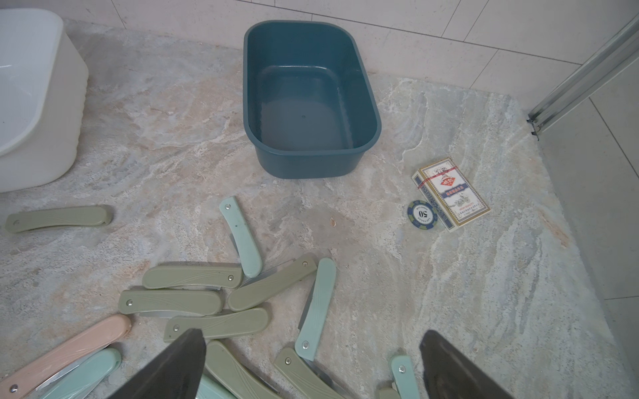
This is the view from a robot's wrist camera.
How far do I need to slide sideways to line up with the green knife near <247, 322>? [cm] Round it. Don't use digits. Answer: Left by seven centimetres
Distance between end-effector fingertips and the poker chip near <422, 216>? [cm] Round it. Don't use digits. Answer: Twenty-six centimetres
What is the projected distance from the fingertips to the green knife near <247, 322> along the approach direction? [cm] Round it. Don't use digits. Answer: Ten centimetres
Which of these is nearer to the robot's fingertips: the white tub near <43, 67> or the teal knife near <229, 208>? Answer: The teal knife
